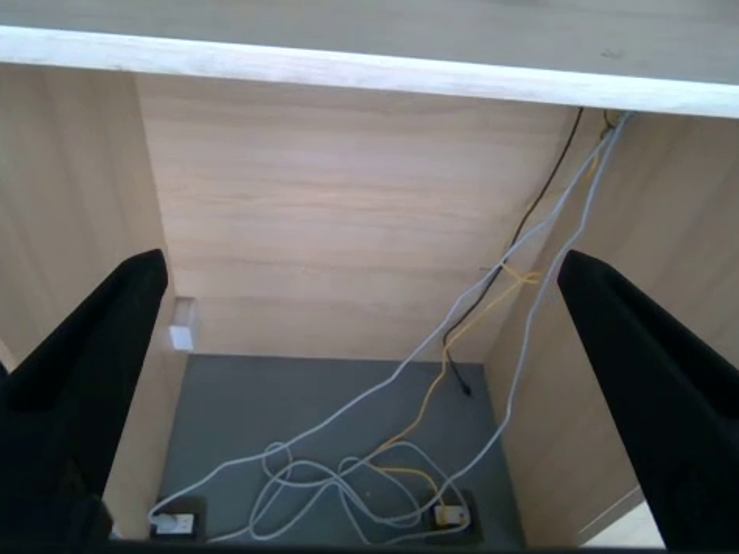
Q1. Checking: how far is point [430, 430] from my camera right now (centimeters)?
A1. 123.6

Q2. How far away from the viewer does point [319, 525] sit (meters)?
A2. 1.072

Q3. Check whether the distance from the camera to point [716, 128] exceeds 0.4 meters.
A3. Yes

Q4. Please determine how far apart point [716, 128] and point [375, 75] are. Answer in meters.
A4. 0.677

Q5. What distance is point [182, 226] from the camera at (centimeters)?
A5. 98.7

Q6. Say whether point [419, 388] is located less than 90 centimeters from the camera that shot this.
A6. No

